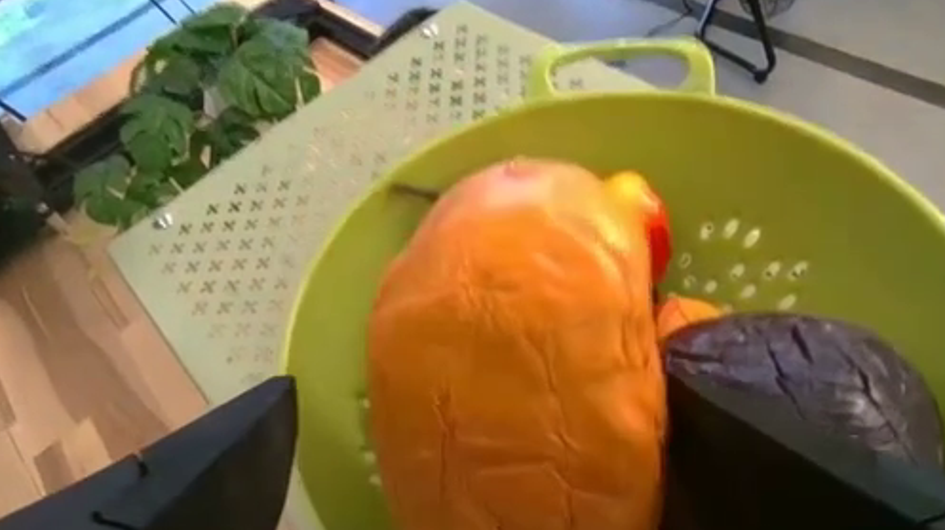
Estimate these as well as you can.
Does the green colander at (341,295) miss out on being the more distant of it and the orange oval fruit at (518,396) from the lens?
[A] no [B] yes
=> [A]
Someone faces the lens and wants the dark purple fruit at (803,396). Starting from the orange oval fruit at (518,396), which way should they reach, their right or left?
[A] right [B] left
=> [B]
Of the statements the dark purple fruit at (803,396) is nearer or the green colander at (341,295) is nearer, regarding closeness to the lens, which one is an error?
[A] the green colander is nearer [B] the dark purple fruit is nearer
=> [A]
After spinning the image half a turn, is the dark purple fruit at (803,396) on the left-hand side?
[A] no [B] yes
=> [B]
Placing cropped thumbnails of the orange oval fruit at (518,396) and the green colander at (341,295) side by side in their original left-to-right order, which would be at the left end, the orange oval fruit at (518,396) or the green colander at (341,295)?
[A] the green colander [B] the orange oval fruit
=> [A]
